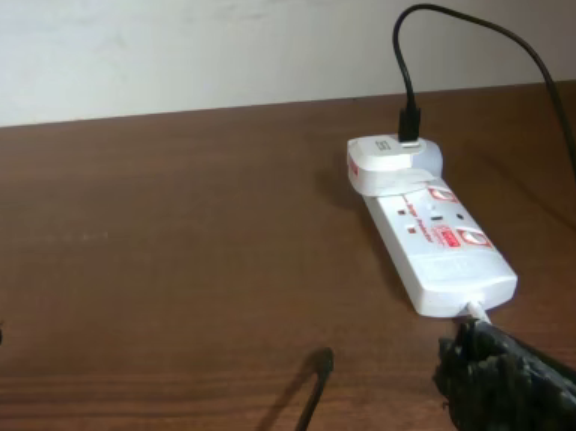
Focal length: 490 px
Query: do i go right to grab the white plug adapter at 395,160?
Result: yes
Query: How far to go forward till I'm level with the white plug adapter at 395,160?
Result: 271 millimetres
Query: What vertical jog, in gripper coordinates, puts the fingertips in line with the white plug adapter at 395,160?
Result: 85 millimetres down
